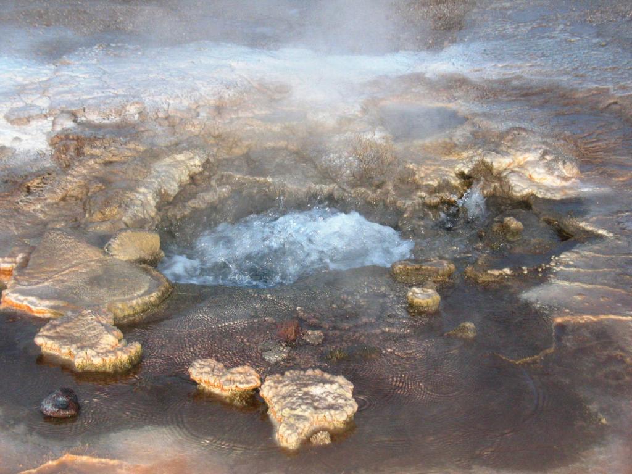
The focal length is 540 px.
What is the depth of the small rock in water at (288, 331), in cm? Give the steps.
Edges: (291, 319), (291, 344)
Real span ≈ 12.4 cm
Apparent span = 344 - 319 = 25 px
Distance from the camera = focal length · real span / apparent span = 540 · 12.4 / 25 = 267.8 cm
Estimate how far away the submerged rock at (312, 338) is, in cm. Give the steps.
Edges: (302, 337), (324, 337)
Real span ≈ 11.2 cm
Apparent span = 324 - 302 = 22 px
Distance from the camera = focal length · real span / apparent span = 540 · 11.2 / 22 = 274.9 cm
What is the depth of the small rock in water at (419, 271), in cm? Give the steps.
Edges: (391, 273), (455, 269)
Real span ≈ 37.9 cm
Apparent span = √((455 - 391)² + (273 - 269)²) = 64 px
Distance from the camera = focal length · real span / apparent span = 540 · 37.9 / 64 = 319.8 cm
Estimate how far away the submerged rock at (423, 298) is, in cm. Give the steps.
Edges: (406, 299), (440, 299)
Real span ≈ 18.4 cm
Apparent span = 440 - 406 = 34 px
Distance from the camera = focal length · real span / apparent span = 540 · 18.4 / 34 = 292.2 cm
